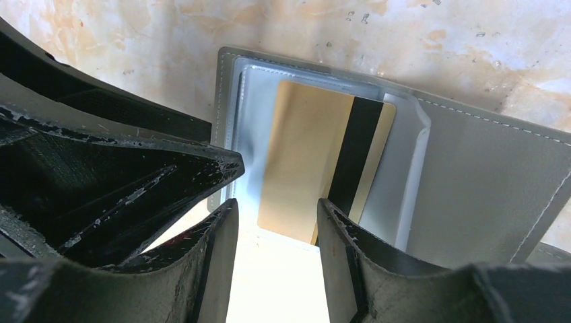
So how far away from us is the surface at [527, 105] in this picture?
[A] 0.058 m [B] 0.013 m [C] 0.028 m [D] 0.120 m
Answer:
[D] 0.120 m
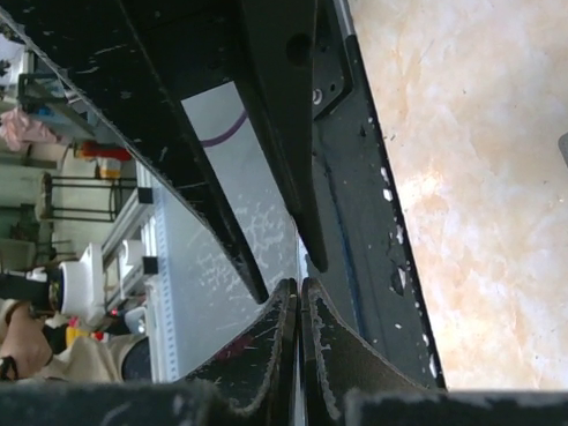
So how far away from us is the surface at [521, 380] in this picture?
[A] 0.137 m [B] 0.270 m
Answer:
[B] 0.270 m
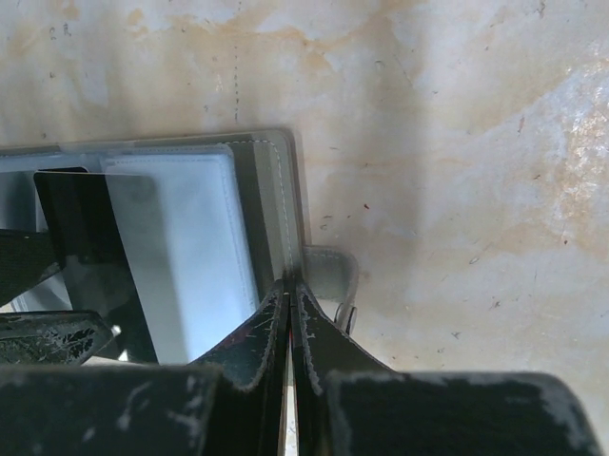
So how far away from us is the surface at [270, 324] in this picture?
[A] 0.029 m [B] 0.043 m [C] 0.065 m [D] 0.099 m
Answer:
[D] 0.099 m
